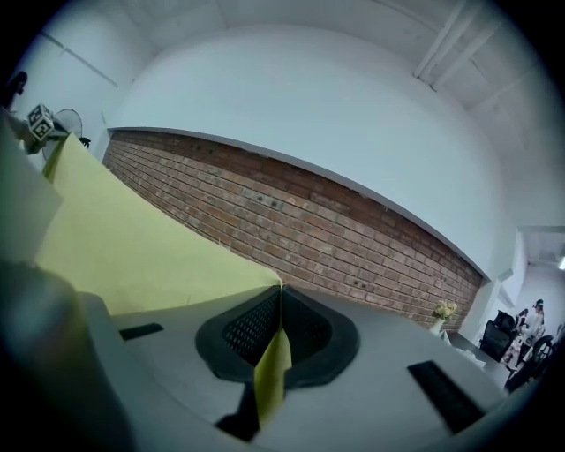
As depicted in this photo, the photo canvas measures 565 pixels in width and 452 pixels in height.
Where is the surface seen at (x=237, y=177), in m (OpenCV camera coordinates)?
(-0.264, -0.265, 0.736)

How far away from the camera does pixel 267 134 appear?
569 mm

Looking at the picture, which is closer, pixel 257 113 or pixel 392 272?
pixel 257 113

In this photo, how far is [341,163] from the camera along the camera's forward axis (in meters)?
0.540

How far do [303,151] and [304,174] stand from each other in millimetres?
158

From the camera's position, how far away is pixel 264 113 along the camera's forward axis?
0.565m

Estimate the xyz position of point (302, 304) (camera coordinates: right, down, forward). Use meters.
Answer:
(0.014, 0.055, 0.081)

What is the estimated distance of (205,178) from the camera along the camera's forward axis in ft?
2.480

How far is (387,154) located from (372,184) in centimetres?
19.4

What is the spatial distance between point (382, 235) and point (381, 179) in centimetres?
32.8

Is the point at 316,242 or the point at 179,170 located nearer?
the point at 316,242

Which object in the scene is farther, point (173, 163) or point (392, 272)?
point (173, 163)

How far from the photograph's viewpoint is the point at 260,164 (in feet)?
2.370

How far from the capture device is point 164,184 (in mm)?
790

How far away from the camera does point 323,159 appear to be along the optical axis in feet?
1.796

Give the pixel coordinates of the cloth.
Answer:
(124, 239)

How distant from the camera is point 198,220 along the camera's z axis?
758 mm

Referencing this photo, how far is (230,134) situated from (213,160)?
247mm
